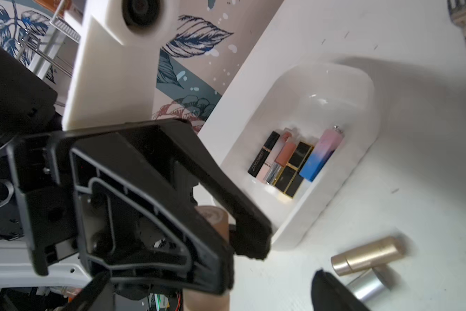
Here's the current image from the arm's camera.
Operator: gap between jaw tips and the storage box at pixel (333, 86), in cm? Round it.
Robot: 32 cm
